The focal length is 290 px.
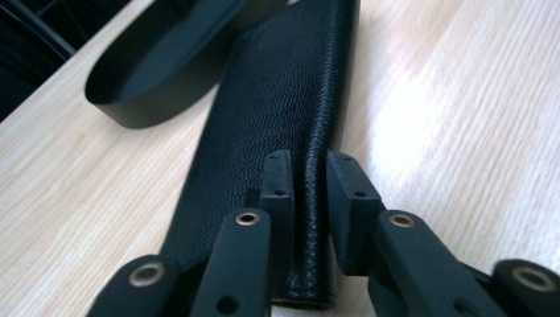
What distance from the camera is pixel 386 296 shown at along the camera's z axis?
0.223 ft

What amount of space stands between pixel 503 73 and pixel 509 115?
0.083ft

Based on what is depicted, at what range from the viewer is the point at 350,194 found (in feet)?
0.248

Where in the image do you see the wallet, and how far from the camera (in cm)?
[278, 85], 16.6 cm

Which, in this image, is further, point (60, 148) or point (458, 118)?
point (60, 148)

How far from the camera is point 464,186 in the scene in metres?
0.115

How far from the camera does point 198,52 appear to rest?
0.208 metres

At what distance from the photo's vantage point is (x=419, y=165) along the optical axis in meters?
0.127

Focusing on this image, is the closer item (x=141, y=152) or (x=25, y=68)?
(x=141, y=152)

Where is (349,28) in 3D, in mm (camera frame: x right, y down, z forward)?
(41, -77, 169)

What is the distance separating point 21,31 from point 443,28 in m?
1.985

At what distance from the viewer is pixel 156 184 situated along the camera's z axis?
19.4 cm

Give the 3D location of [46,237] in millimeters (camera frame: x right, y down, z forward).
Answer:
(-175, 59, 213)

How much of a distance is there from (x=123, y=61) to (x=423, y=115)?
30.1cm

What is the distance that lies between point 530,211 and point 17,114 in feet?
1.824

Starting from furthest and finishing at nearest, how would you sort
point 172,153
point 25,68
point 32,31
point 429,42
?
point 25,68, point 32,31, point 172,153, point 429,42

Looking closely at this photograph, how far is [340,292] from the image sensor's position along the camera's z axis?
0.353 ft

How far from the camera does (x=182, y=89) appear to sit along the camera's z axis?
0.705 feet
